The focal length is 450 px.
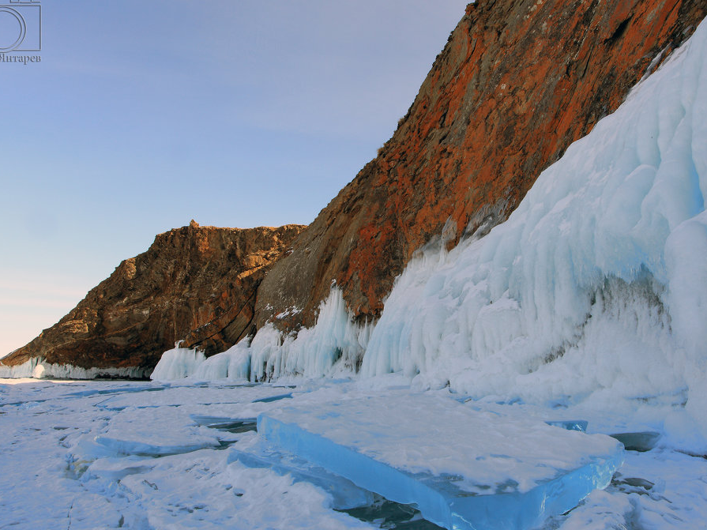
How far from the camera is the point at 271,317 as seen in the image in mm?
17549

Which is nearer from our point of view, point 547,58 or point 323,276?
point 547,58

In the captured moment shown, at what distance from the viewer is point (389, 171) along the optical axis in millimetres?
13687

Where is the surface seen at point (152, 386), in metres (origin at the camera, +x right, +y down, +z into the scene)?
(-6.23, 3.85, 14.74)

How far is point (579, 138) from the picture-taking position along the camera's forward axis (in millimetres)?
6549

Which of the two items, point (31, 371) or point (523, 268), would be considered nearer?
point (523, 268)

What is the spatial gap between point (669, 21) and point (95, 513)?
24.6ft

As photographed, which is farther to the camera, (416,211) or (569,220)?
(416,211)

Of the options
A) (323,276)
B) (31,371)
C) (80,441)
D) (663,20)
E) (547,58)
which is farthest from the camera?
(31,371)

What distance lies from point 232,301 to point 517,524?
774 inches

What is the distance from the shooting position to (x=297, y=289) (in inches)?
656

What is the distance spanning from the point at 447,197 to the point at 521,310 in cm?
499

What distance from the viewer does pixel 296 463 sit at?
3.04 metres

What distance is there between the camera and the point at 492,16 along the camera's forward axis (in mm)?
11020

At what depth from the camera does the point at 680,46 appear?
4.96 meters

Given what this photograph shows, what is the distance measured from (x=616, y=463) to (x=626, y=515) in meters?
0.45

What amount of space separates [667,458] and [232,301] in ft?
63.3

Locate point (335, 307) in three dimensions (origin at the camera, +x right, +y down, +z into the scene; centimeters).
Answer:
(-50, 130, 1365)

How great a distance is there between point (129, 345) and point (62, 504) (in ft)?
82.6

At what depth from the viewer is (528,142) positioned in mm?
8351

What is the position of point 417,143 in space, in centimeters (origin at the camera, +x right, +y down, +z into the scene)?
(187, -347, 1286)

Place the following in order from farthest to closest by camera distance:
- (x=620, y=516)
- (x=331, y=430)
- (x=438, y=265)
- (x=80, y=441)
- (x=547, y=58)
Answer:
(x=438, y=265) > (x=547, y=58) > (x=80, y=441) > (x=331, y=430) > (x=620, y=516)

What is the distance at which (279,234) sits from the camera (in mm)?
28462
